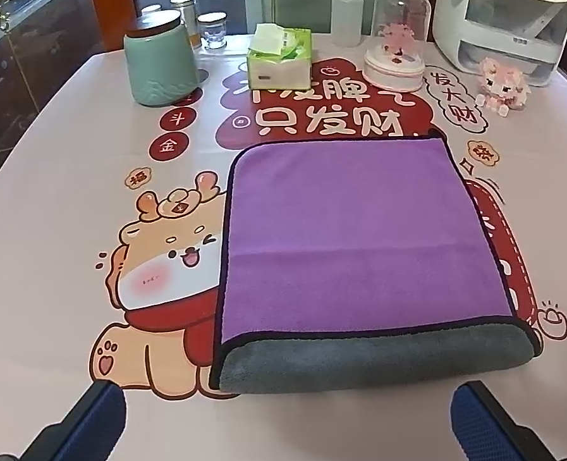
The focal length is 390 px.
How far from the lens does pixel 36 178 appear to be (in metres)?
0.496

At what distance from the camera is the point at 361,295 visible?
0.355 m

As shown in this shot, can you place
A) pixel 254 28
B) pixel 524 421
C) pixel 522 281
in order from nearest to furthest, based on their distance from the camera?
pixel 524 421
pixel 522 281
pixel 254 28

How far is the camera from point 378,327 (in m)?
0.332

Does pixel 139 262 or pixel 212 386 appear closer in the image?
pixel 212 386

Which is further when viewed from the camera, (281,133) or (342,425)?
(281,133)

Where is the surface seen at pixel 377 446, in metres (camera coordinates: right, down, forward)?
(0.076, 0.170, 0.269)

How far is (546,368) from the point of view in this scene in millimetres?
300

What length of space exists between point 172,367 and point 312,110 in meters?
0.411

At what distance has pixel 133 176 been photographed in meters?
0.478

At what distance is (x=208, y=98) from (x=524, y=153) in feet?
1.654

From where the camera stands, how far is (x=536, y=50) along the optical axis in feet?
1.926

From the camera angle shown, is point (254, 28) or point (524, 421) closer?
point (524, 421)

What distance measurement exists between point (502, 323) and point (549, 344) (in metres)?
0.069

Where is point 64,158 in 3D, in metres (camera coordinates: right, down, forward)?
(-0.332, -0.118, 0.520)

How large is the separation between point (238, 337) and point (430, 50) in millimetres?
734

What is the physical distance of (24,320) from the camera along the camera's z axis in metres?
0.345

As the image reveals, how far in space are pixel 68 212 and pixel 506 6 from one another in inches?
31.75

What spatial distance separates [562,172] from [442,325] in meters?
0.375

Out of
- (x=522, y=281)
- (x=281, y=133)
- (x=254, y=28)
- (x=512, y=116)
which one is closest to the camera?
(x=522, y=281)

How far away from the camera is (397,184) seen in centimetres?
45.0

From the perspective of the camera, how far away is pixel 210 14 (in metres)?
0.713

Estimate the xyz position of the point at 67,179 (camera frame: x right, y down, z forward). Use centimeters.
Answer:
(-30.3, -7.9, 48.7)
